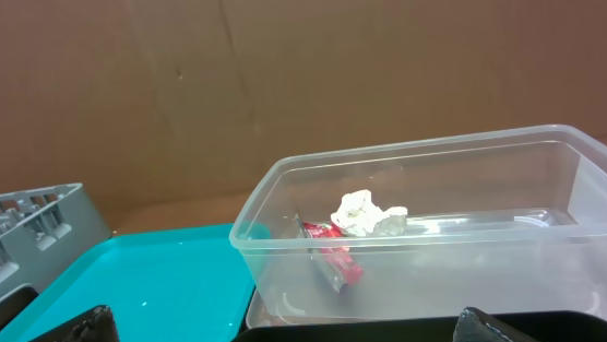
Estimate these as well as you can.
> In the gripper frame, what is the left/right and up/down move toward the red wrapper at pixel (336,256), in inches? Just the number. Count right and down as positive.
(1.6, 3.5)
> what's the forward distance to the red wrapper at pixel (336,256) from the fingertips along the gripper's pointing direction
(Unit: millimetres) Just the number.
164
